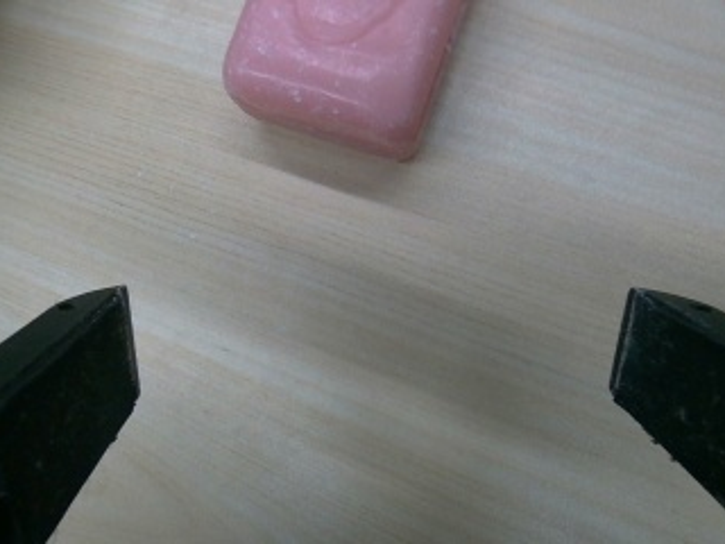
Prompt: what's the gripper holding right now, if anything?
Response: it isn't holding anything.

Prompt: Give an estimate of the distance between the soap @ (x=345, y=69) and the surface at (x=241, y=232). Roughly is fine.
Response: 6cm

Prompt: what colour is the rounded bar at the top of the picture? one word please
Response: pink

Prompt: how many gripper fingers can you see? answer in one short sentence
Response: there are two gripper fingers in view.

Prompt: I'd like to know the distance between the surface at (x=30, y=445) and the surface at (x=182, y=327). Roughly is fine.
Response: 9cm

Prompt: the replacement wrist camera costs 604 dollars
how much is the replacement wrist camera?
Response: 604 dollars

